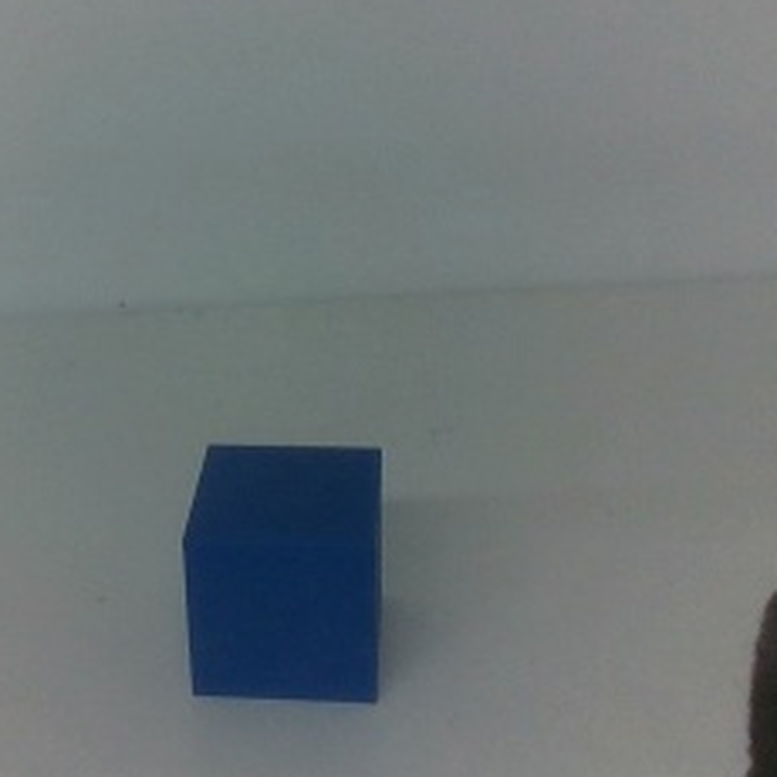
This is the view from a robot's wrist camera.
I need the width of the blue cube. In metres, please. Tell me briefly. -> 0.050 m or so.
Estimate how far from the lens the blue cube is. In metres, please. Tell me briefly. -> Somewhere near 0.407 m.
